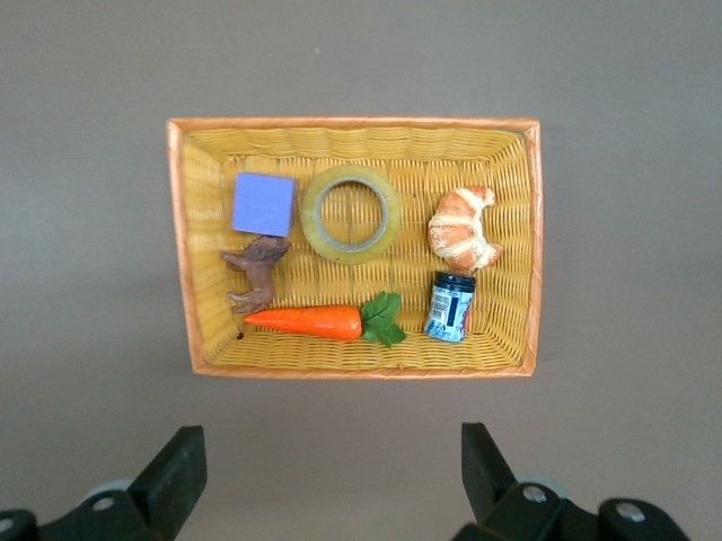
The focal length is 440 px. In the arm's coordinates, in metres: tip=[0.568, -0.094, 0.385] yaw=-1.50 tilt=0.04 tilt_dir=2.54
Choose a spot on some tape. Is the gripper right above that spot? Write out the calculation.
Tape: at (346, 254)
Where the gripper would land: (358, 276)
Gap right in the picture ≈ -0.012 m
Gap up in the picture ≈ 0.032 m
Picture right, in the arm's axes = (cos(yaw), sin(yaw)) = (cos(-1.50), sin(-1.50)) = (0.071, -0.997)
Picture up, in the arm's axes = (-sin(yaw), cos(yaw)) = (0.997, 0.071)
Move = gap right × picture right + gap up × picture up = -0.012 × (0.071, -0.997) + 0.032 × (0.997, 0.071) = (0.031, 0.014) m
New position = tip + move = (0.568, -0.094) + (0.031, 0.014) = (0.599, -0.080) m
Distance to move = √(0.031² + 0.014²) = 0.034 m
Lined up (within 0.02 m)? 0.034 ≥ 0.02, so no
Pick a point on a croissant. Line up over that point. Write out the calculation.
Croissant: at (457, 241)
Where the gripper would land: (358, 276)
Gap right in the picture ≈ 0.111 m
Gap up in the picture ≈ 0.045 m
Picture right, in the arm's axes = (cos(yaw), sin(yaw)) = (cos(-1.50), sin(-1.50)) = (0.071, -0.997)
Picture up, in the arm's axes = (-sin(yaw), cos(yaw)) = (0.997, 0.071)
Move = gap right × picture right + gap up × picture up = 0.111 × (0.071, -0.997) + 0.045 × (0.997, 0.071) = (0.053, -0.107) m
New position = tip + move = (0.568, -0.094) + (0.053, -0.107) = (0.621, -0.201) m
Distance to move = √(0.053² + (-0.107)²) = 0.119 m
Lined up before the move (within 0.02 m)? 0.119 ≥ 0.02, so no
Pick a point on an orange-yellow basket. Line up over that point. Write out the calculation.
Orange-yellow basket: at (426, 157)
Where the gripper would land: (358, 276)
Gap right in the picture ≈ 0.081 m
Gap up in the picture ≈ 0.142 m
Picture right, in the arm's axes = (cos(yaw), sin(yaw)) = (cos(-1.50), sin(-1.50)) = (0.071, -0.997)
Picture up, in the arm's axes = (-sin(yaw), cos(yaw)) = (0.997, 0.071)
Move = gap right × picture right + gap up × picture up = 0.081 × (0.071, -0.997) + 0.142 × (0.997, 0.071) = (0.147, -0.071) m
New position = tip + move = (0.568, -0.094) + (0.147, -0.071) = (0.715, -0.165) m
Distance to move = √(0.147² + (-0.071)²) = 0.163 m
Lined up before the move (within 0.02 m)? 0.163 ≥ 0.02, so no
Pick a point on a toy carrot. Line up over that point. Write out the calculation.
Toy carrot: at (372, 324)
Where the gripper would land: (358, 276)
Gap right in the picture ≈ 0.016 m
Gap up in the picture ≈ -0.054 m
Picture right, in the arm's axes = (cos(yaw), sin(yaw)) = (cos(-1.50), sin(-1.50)) = (0.071, -0.997)
Picture up, in the arm's axes = (-sin(yaw), cos(yaw)) = (0.997, 0.071)
Move = gap right × picture right + gap up × picture up = 0.016 × (0.071, -0.997) + (-0.054) × (0.997, 0.071) = (-0.053, -0.020) m
New position = tip + move = (0.568, -0.094) + (-0.053, -0.020) = (0.515, -0.114) m
Distance to move = √((-0.053)² + (-0.020)²) = 0.057 m
Lined up before the move (within 0.02 m)? 0.057 ≥ 0.02, so no
